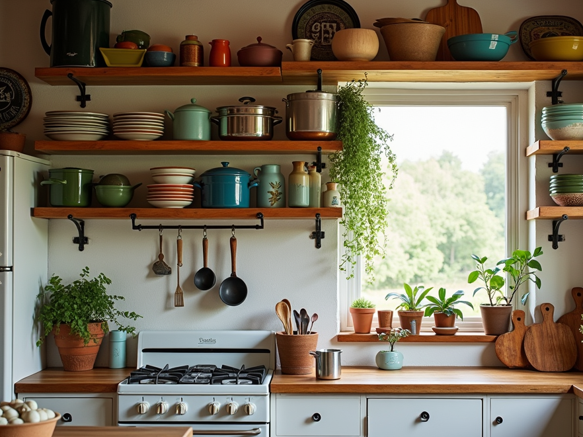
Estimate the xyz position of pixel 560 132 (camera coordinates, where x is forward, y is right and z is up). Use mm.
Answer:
(3207, 1292, 413)

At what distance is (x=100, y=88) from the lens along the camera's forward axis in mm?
3443

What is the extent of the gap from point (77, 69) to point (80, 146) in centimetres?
37

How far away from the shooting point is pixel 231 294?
3.36 m

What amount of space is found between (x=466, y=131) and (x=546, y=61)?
0.57 metres

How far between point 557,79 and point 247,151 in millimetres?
1562

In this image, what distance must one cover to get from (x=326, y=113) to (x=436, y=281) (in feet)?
3.64

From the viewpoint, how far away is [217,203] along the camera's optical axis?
3189mm

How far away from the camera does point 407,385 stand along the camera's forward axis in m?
2.92

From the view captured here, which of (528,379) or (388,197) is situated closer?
(528,379)

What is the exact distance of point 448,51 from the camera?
3.38 m

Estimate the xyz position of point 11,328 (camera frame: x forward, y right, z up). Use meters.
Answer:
(3.02, -1.23, -0.48)

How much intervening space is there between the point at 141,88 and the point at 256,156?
684 millimetres

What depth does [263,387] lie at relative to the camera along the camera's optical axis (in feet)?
9.45

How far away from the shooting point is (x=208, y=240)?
3402 millimetres

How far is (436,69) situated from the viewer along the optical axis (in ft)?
10.4

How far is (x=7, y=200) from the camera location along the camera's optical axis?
3.03 meters

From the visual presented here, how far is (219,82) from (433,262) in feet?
4.81

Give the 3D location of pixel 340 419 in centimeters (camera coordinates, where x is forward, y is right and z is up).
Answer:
(295, 21, -88)
